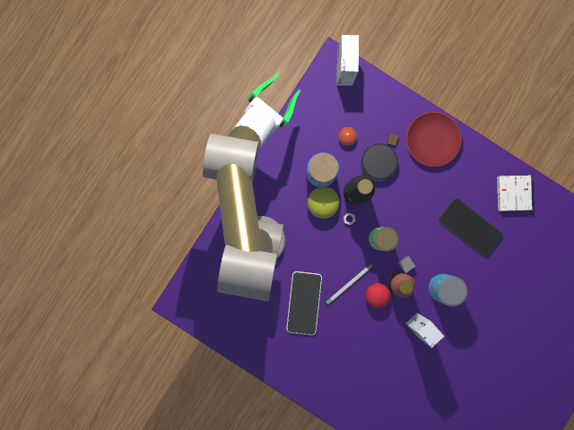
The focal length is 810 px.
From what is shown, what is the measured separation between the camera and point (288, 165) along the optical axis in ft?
6.264

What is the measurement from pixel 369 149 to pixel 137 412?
1.265 m

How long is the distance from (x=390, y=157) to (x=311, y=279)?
33.8 cm

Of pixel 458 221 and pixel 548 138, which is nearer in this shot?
pixel 458 221

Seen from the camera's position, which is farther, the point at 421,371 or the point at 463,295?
the point at 421,371

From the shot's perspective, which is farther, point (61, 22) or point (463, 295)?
point (61, 22)

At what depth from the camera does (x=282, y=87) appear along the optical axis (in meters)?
2.635

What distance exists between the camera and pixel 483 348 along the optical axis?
6.227ft

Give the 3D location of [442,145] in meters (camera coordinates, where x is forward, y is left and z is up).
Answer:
(1.906, -0.364, 0.163)

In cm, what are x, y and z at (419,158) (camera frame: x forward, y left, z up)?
(189.3, -30.7, 13.2)

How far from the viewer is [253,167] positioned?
1.538 meters

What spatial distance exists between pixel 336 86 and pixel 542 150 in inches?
39.75

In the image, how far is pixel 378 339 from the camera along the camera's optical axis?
189.9 cm

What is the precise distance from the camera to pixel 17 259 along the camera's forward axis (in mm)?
2622

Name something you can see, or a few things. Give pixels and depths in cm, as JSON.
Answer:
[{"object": "bowl", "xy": [433, 139], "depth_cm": 190.6}, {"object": "box", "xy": [514, 193], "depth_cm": 188.2}]

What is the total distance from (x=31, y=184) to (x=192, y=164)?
20.54 inches

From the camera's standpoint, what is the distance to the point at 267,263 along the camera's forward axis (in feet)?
4.707

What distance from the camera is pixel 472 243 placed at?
6.220 feet
